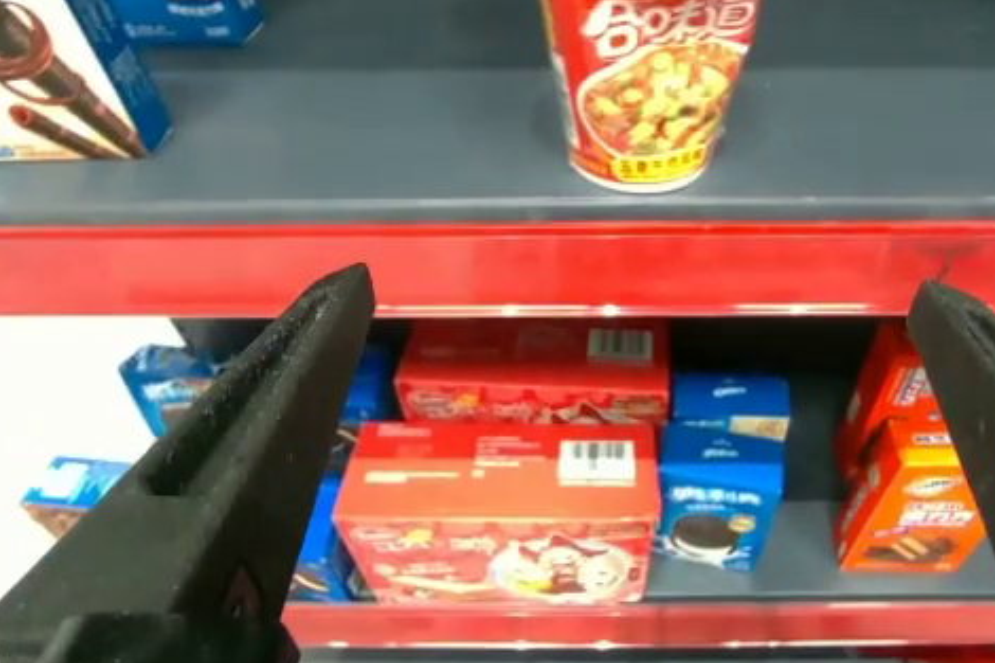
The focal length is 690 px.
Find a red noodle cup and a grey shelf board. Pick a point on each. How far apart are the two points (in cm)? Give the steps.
Red noodle cup: at (650, 5), depth ≈ 23.9 cm
Grey shelf board: at (932, 106), depth ≈ 34.3 cm
Offset in the image plane ≈ 15.1 cm
Depth offset = 34.3 - 23.9 = 10.4 cm
Distance = sqrt(offset in the image plane^2 + depth offset^2) = sqrt(15.1^2 + 10.4^2) = 18.3 cm
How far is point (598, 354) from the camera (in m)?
0.573
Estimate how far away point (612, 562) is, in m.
0.516
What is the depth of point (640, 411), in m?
0.560
